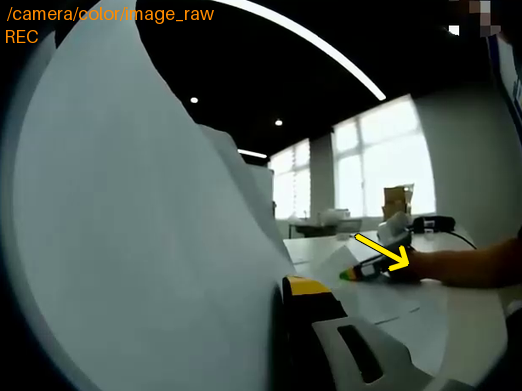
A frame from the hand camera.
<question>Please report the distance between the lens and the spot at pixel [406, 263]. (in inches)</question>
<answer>10.5</answer>
